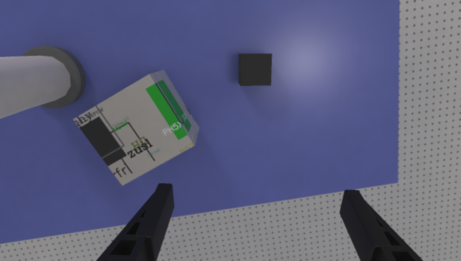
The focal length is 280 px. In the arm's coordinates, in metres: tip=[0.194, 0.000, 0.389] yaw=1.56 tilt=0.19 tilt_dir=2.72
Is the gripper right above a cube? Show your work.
Cube: at (254, 69)
Where the gripper would land: (232, 103)
Gap right in the image ≈ 0.028 m
Gap up in the image ≈ 0.054 m
Image right, in the arm's axes = (cos(yaw), sin(yaw)) = (cos(1.56), sin(1.56)) = (0.011, 1.000)
Image up, in the arm's axes = (-sin(yaw), cos(yaw)) = (-1.000, 0.011)
Move = gap right × image right + gap up × image up = 0.028 × (0.011, 1.000) + 0.054 × (-1.000, 0.011) = (-0.054, 0.029) m
New position = tip + move = (0.194, 0.000) + (-0.054, 0.029) = (0.140, 0.029) m
Distance to move = √((-0.054)² + 0.029²) = 0.061 m
Lined up (within 0.02 m)? 0.061 ≥ 0.02, so no
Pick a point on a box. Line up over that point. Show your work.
Box: at (139, 127)
Where the gripper would land: (232, 103)
Gap right in the image ≈ -0.121 m
Gap up in the image ≈ -0.015 m
Image right, in the arm's axes = (cos(yaw), sin(yaw)) = (cos(1.56), sin(1.56)) = (0.011, 1.000)
Image up, in the arm's axes = (-sin(yaw), cos(yaw)) = (-1.000, 0.011)
Move = gap right × image right + gap up × image up = -0.121 × (0.011, 1.000) + (-0.015) × (-1.000, 0.011) = (0.014, -0.121) m
New position = tip + move = (0.194, 0.000) + (0.014, -0.121) = (0.208, -0.121) m
Distance to move = √(0.014² + (-0.121)²) = 0.122 m
Lined up to begin with (within 0.02 m)? 0.122 ≥ 0.02, so no
